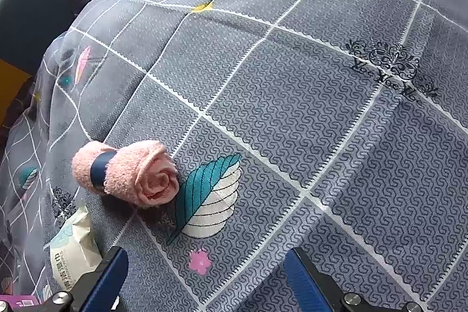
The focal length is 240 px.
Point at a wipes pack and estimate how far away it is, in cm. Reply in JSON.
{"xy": [71, 250], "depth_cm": 20.3}
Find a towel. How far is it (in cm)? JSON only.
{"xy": [130, 173], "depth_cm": 16.3}
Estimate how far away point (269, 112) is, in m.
0.16
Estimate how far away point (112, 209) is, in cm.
23.2
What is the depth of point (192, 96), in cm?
20.2
